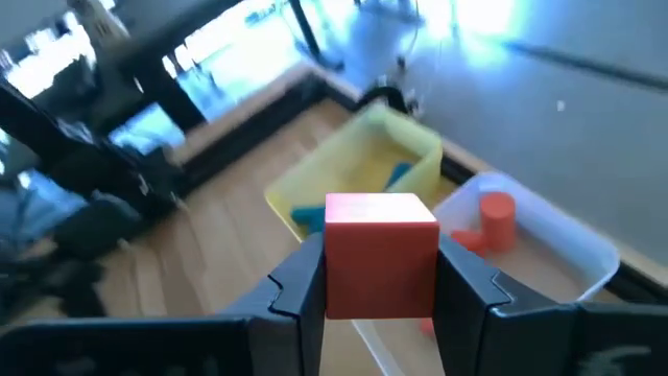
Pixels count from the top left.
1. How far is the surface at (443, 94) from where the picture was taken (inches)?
73.3 inches.
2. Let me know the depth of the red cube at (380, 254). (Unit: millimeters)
Roughly 89 millimeters from the viewpoint.
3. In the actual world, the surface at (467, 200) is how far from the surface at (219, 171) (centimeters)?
The distance is about 42.2 centimeters.
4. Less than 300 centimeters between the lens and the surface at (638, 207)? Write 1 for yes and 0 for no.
1
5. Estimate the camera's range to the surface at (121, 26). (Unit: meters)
0.789 meters, roughly.
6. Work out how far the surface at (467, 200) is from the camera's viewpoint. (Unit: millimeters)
Around 324 millimeters.
